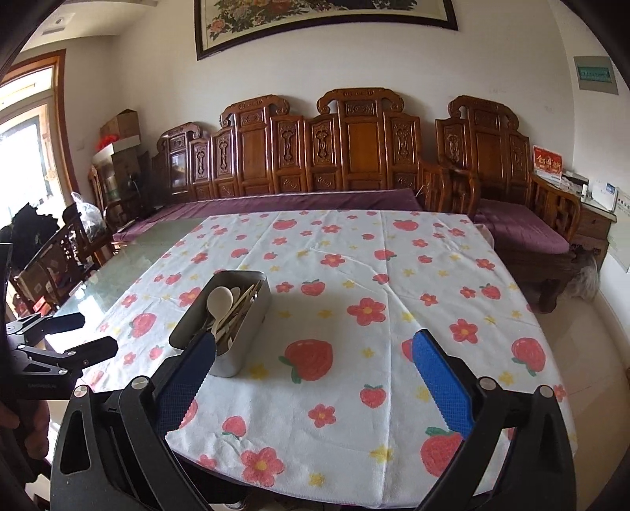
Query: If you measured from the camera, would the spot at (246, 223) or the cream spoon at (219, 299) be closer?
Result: the cream spoon at (219, 299)
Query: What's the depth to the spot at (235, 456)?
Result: 8.7 inches
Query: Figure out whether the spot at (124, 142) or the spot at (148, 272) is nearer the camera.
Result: the spot at (148, 272)
